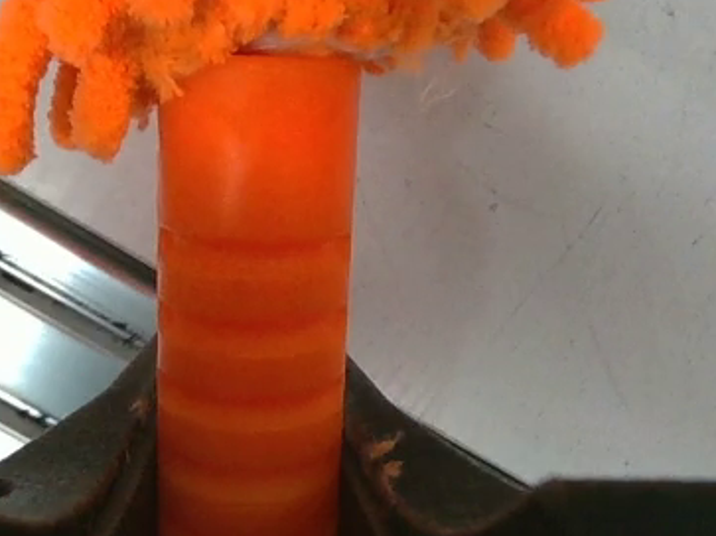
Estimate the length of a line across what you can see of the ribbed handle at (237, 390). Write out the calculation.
Real size ≈ 2.3 cm
Edge pixels: (158, 390), (342, 392)
Apparent size = √((342 − 158)² + (392 − 390)²) = 184 px
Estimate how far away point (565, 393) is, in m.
0.197
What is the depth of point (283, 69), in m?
0.087
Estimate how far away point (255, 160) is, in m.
0.089
